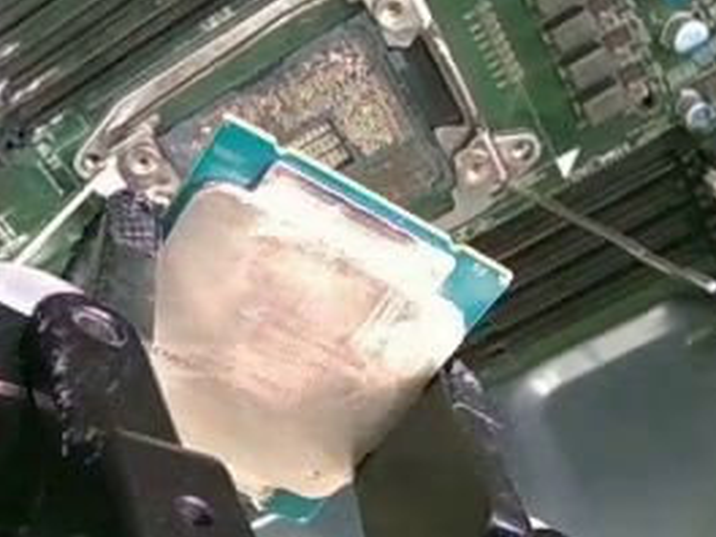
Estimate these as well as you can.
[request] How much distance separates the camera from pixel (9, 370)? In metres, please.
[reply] It's about 0.106 m away.
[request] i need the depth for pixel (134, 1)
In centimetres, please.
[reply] Looks like 25.4 cm.
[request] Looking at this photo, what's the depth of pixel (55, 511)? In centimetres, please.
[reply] About 9.0 cm.
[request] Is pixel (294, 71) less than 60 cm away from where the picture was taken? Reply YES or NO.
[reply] YES.
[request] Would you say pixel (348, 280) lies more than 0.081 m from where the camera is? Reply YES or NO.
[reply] YES.
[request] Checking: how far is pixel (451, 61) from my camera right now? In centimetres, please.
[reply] Around 27.0 cm.
